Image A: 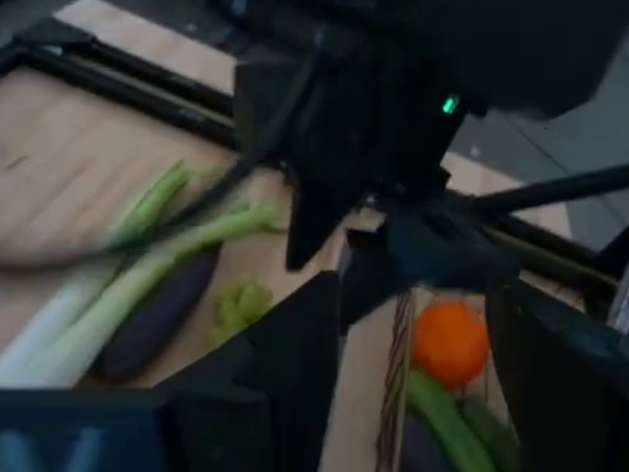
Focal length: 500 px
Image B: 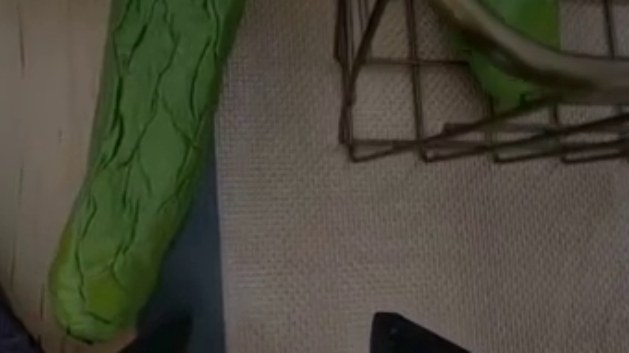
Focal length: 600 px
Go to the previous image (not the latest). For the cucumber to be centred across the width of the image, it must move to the left.
